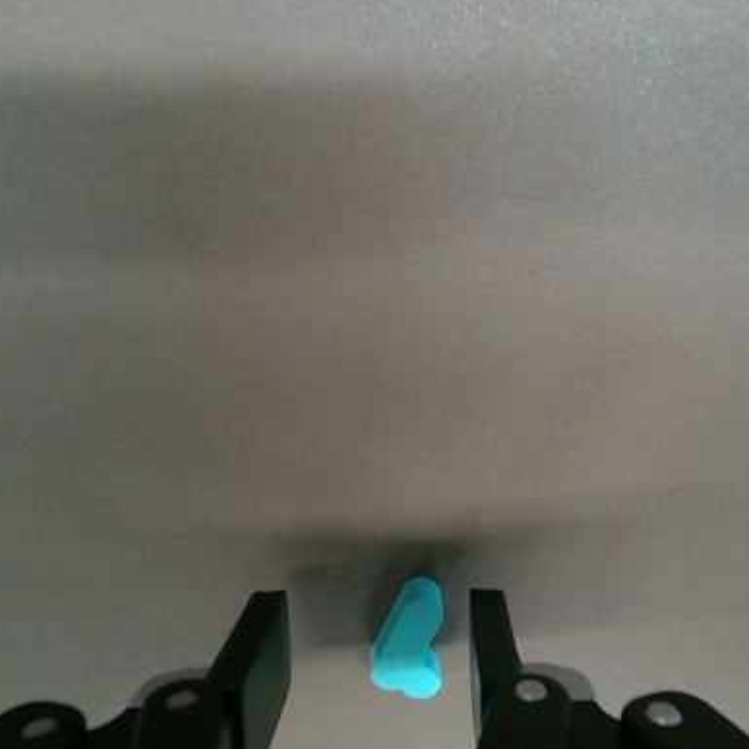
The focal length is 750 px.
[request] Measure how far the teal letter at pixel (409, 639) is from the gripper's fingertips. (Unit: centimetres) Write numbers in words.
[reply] One centimetre
